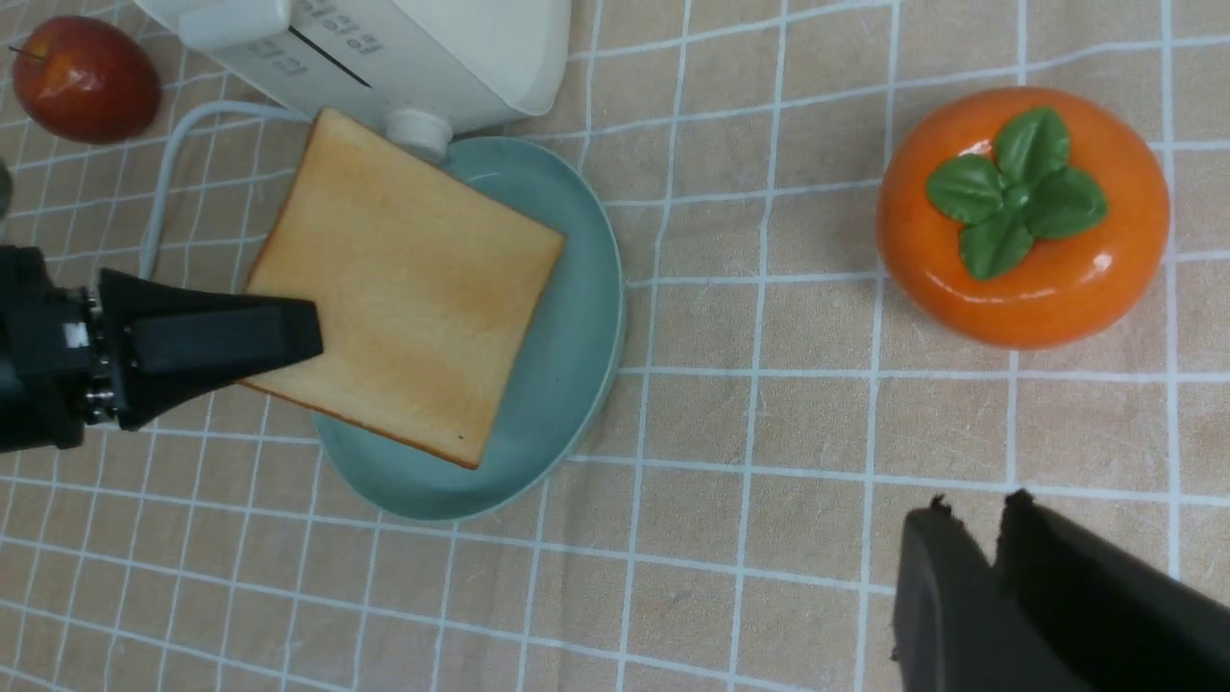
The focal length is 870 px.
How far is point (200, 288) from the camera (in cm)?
54.9
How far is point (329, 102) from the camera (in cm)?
40.2
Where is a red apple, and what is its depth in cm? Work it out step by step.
Position in the image: (87, 76)
Opposite edges: (36, 122), (135, 43)
Apparent size = sqrt((135 - 36)**2 + (122 - 43)**2) = 127 px
Actual size ~ 8.2 cm
Depth = focal length * actual size / apparent size = 870 * 8.2 / 127 = 56.2 cm
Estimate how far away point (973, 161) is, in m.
0.279
